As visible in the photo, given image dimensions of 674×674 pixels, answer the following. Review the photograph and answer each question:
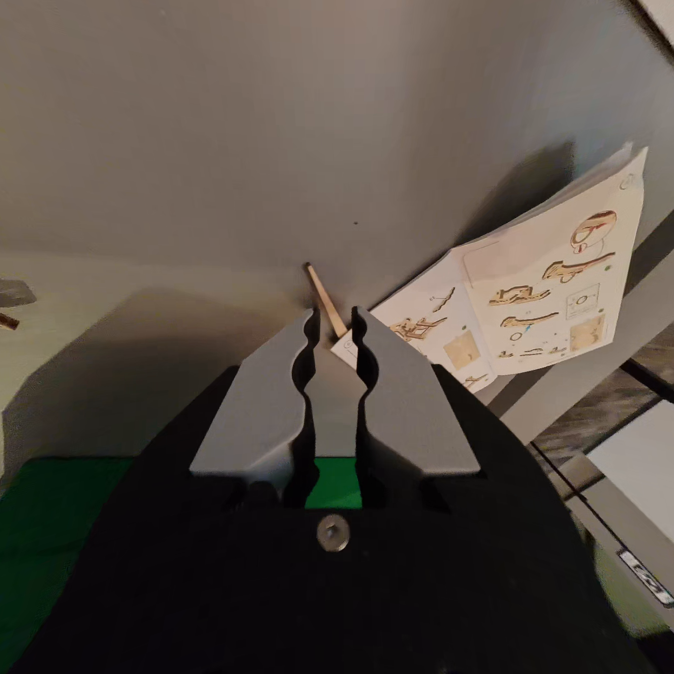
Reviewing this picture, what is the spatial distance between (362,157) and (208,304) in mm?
93

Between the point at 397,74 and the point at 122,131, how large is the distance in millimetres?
94

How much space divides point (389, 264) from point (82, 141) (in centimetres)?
12.6

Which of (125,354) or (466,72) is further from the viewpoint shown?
(125,354)

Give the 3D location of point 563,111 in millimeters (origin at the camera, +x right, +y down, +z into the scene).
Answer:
(101, -101, 126)

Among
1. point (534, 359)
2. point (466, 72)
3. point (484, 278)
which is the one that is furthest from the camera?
point (534, 359)

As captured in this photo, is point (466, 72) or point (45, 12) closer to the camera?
point (45, 12)

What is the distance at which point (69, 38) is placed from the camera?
0.074m

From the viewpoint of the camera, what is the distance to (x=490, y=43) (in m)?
0.103

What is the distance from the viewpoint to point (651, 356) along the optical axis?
7.585 ft

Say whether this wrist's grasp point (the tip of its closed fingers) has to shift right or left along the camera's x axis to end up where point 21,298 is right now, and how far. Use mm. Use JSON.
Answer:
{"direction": "left", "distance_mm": 121}

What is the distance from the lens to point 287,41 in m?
0.087

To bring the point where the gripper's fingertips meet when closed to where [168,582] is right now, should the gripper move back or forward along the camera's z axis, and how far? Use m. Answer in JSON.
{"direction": "back", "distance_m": 0.109}

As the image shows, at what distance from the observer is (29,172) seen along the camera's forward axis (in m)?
0.087

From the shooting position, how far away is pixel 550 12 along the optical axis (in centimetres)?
10.2

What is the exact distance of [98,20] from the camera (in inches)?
2.91

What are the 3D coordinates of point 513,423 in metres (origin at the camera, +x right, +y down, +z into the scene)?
(0.225, 0.110, 0.361)

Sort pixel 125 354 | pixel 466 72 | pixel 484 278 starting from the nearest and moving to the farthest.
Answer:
pixel 466 72
pixel 125 354
pixel 484 278

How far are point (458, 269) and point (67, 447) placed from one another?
0.806ft

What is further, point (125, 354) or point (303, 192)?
point (125, 354)

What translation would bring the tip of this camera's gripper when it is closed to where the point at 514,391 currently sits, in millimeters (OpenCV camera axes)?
(189, 73, 149)

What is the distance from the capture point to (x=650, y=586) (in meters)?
1.819

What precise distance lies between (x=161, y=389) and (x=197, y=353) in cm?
3.2

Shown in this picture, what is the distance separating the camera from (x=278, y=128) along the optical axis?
10.0 cm

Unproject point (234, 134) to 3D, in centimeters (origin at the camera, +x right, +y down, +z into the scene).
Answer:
(-3.5, -6.9, 9.7)

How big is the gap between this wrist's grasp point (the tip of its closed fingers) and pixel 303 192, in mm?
59

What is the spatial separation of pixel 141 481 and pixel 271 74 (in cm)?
12.0
